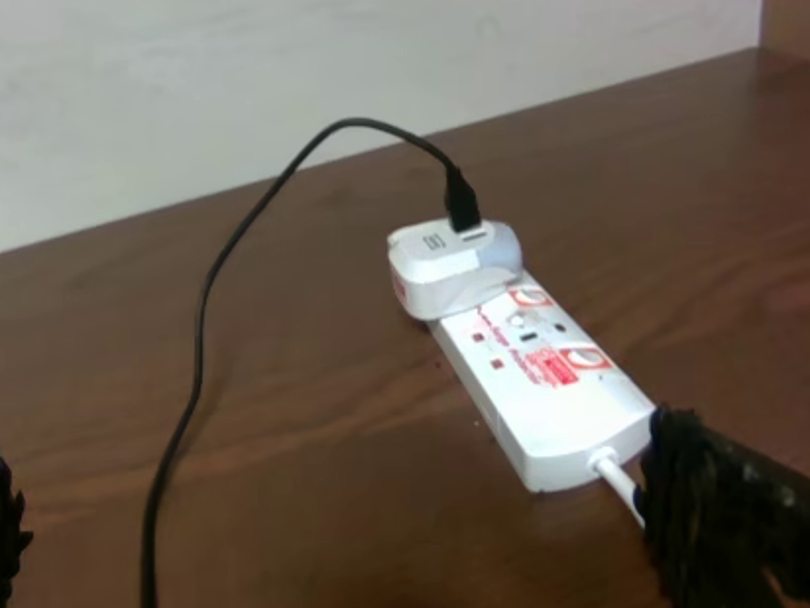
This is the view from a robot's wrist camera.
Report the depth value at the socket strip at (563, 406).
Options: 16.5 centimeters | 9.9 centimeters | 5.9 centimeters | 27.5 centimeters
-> 27.5 centimeters
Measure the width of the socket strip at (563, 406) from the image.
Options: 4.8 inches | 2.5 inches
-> 2.5 inches
